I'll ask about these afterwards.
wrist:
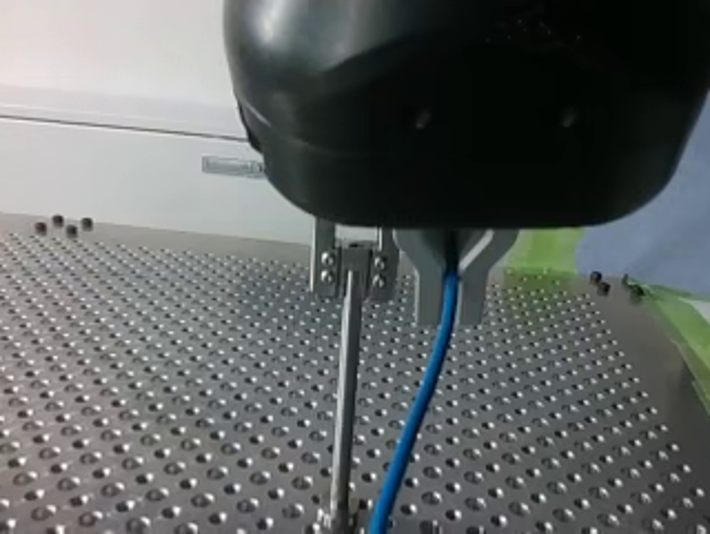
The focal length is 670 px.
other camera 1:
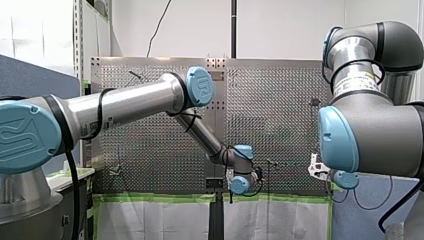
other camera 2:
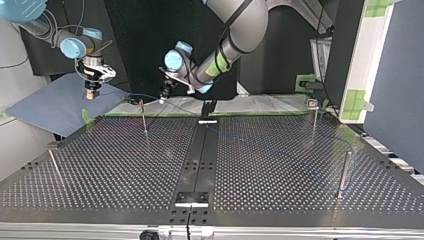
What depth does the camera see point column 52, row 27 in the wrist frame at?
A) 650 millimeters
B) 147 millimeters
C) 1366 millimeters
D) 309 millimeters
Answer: C) 1366 millimeters
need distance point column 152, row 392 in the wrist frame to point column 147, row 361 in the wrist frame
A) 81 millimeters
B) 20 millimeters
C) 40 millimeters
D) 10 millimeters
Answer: C) 40 millimeters
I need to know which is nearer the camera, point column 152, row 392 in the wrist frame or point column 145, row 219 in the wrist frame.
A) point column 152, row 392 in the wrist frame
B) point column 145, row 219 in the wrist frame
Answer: A) point column 152, row 392 in the wrist frame
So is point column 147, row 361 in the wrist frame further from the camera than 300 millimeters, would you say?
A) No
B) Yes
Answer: B) Yes
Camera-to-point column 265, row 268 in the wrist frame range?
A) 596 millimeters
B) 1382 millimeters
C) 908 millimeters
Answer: A) 596 millimeters
